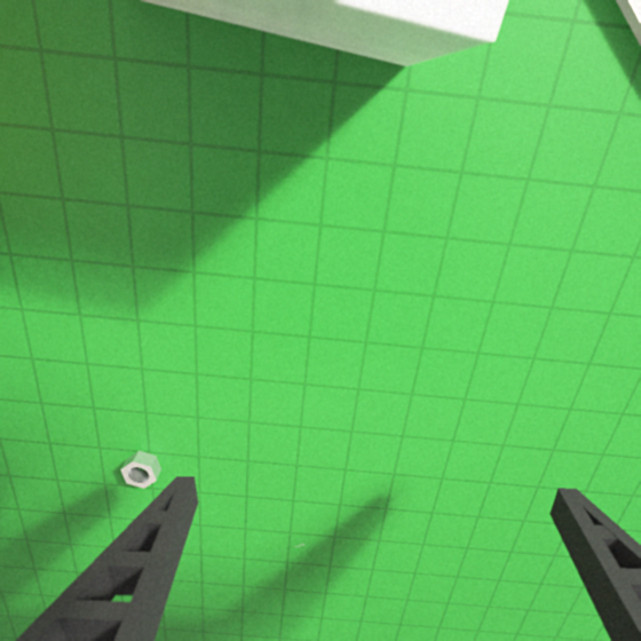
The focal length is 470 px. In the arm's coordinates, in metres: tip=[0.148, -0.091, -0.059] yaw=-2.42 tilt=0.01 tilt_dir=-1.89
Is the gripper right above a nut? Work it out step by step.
Nut: pixel (139, 474)
Where the gripper would land: (364, 403)
Gap right in the picture ≈ -0.070 m
Gap up in the picture ≈ -0.029 m
Picture right, in the arm's axes = (cos(yaw), sin(yaw)) = (cos(-2.42), sin(-2.42)) = (-0.751, -0.661)
Picture up, in the arm's axes = (-sin(yaw), cos(yaw)) = (0.661, -0.751)
Move = gap right × picture right + gap up × picture up = -0.070 × (-0.751, -0.661) + (-0.029) × (0.661, -0.751) = (0.033, 0.068) m
New position = tip + move = (0.148, -0.091) + (0.033, 0.068) = (0.181, -0.023) m
Distance to move = √(0.033² + 0.068²) = 0.076 m
Lined up (within 0.02 m)? 0.076 ≥ 0.02, so no
